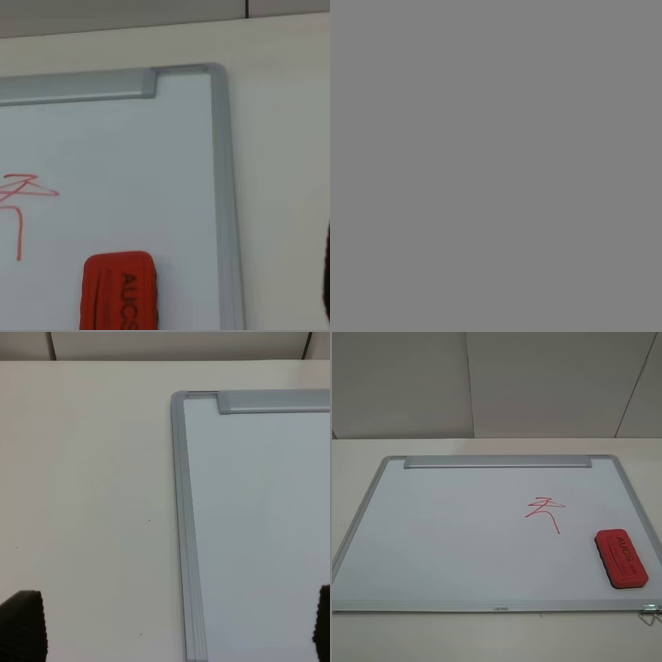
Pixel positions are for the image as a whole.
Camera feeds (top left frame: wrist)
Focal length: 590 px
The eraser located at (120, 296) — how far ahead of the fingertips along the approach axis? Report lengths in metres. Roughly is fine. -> 0.26m
